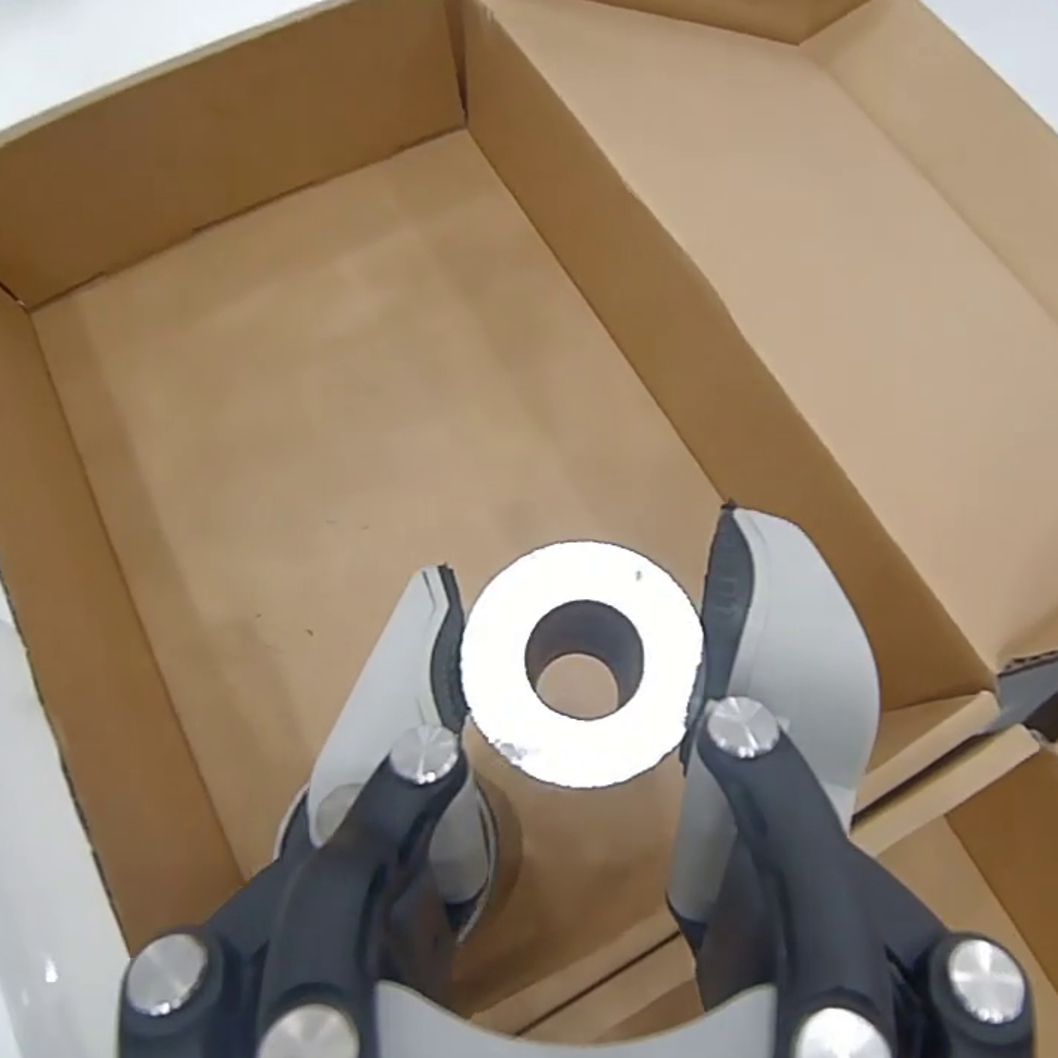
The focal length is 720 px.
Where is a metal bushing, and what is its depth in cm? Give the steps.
Location: (635, 721)
Opposite edges: (551, 784), (605, 542)
Apparent size = √((605 − 551)² + (784 − 542)²) = 248 px
Actual size ≈ 4.0 cm
Depth = focal length × actual size / apparent size = 720 × 4.0 / 248 = 11.6 cm
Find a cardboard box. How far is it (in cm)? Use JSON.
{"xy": [200, 153], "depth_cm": 26.8}
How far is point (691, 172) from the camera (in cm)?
24.1
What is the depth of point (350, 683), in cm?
23.7
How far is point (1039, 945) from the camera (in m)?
0.21
